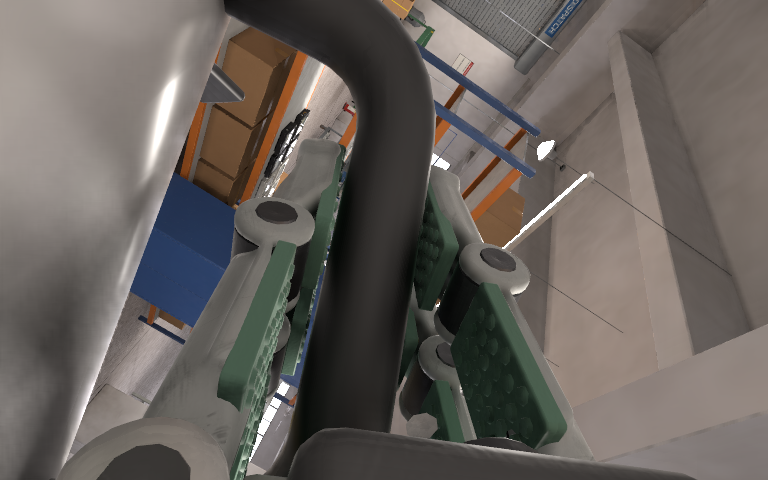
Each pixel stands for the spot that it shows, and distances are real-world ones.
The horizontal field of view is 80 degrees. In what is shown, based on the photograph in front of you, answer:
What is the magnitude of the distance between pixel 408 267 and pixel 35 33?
8.2cm

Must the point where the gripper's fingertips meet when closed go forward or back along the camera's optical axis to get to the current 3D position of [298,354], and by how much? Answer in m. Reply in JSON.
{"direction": "back", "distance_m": 0.018}

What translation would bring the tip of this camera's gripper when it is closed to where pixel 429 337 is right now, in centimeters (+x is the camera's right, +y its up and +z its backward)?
(1.8, -2.2, 1.6)

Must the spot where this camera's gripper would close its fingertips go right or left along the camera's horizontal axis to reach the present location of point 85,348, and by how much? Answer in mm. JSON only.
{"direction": "left", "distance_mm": 55}

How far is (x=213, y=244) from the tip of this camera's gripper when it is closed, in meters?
2.967

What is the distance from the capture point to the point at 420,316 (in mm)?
126

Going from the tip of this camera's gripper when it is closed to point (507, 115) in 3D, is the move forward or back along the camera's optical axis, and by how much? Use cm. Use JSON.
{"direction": "forward", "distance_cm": 253.0}

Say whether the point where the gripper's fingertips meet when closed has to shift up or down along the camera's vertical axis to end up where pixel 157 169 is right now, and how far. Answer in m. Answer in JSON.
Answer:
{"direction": "up", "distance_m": 0.020}

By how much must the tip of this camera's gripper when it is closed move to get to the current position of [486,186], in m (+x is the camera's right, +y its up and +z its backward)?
(0.639, 0.334, -2.686)

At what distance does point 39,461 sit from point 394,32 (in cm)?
12.4

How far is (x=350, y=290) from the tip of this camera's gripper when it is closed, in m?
0.031

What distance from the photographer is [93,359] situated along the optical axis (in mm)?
100

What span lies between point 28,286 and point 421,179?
8.4 cm

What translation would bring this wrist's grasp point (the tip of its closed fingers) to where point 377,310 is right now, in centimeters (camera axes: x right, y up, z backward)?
(0.5, -1.2, 3.1)

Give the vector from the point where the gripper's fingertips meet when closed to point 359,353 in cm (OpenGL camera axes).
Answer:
(0.1, -2.1, 3.4)

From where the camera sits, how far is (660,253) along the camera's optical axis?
351.4cm

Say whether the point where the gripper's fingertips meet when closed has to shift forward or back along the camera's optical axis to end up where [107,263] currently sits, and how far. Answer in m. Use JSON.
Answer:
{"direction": "back", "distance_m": 0.042}

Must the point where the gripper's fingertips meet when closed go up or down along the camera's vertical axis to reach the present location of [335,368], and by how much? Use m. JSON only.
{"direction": "down", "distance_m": 0.025}

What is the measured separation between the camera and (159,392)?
0.198 feet

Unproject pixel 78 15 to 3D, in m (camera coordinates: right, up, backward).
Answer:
(-0.051, 0.037, -0.076)
